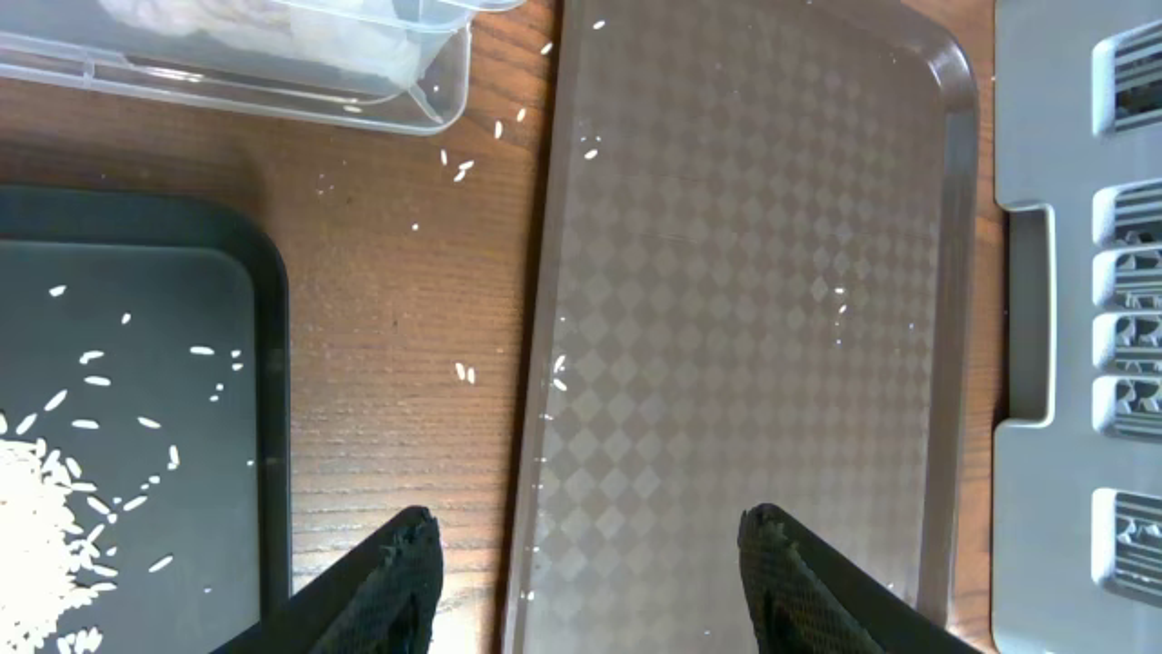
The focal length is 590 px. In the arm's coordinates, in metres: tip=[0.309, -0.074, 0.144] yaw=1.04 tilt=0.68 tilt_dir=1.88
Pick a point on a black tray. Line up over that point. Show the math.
Black tray: at (164, 260)
Spot straight below the gripper: (394, 423)
Error right in the image ≈ -0.076 m
Error up in the image ≈ 0.058 m
Image right, in the arm's axes = (cos(yaw), sin(yaw)) = (cos(1.04), sin(1.04)) = (0.506, 0.862)
Image up, in the arm's axes = (-sin(yaw), cos(yaw)) = (-0.862, 0.506)
Move = error right × image right + error up × image up = -0.076 × (0.506, 0.862) + 0.058 × (-0.862, 0.506) = (-0.088, -0.036) m
New position = tip + move = (0.309, -0.074) + (-0.088, -0.036) = (0.221, -0.110) m
Length of the move = √((-0.088)² + (-0.036)²) = 0.095 m
Already lined up (within 0.02 m)? 0.095 ≥ 0.02, so no
